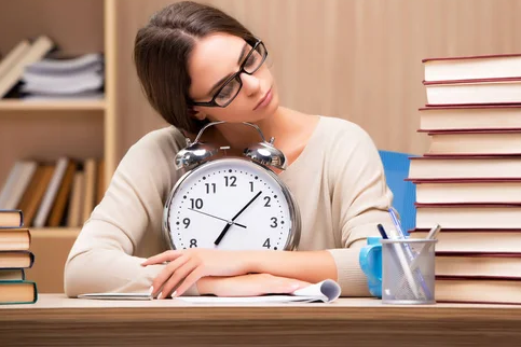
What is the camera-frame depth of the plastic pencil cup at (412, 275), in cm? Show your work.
Edge pixels: (409, 238), (409, 304)
Real span across the line of sight ≈ 10.4 cm
Span in pixels = 304 - 238 = 66 px
Focal length ≈ 1850 px
Depth = focal length × real span / span in pixels = 1850 × 10.4 / 66 = 291.5 cm
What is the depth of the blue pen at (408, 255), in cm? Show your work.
Edge pixels: (390, 207), (421, 297)
Real span across the line of sight ≈ 15.0 cm
Span in pixels = √((421 - 390)² + (297 - 207)²) = 95 px
Depth = focal length × real span / span in pixels = 1850 × 15.0 / 95 = 292.1 cm
